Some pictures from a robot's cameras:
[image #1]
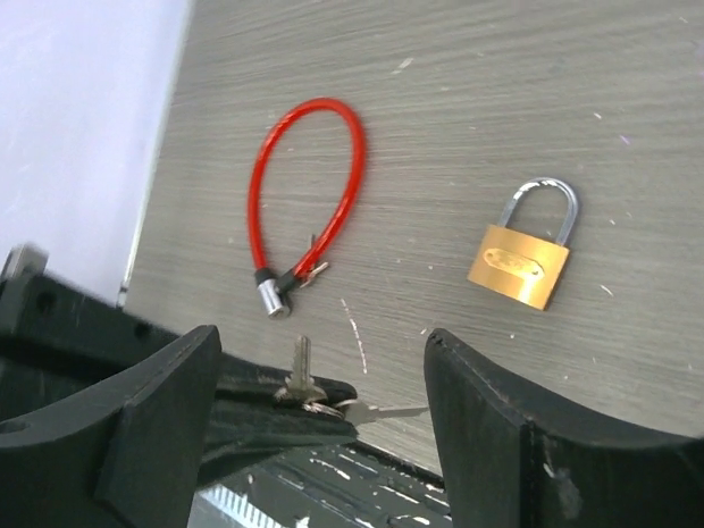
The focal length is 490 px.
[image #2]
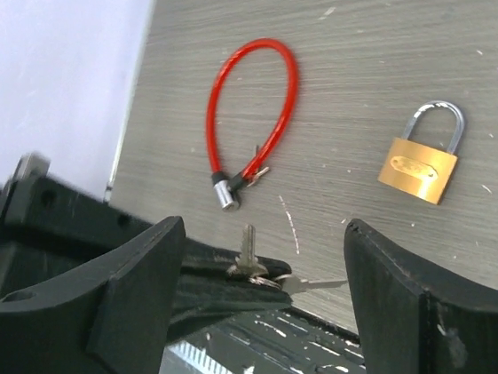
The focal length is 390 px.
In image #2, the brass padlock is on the right.
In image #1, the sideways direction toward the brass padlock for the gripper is right.
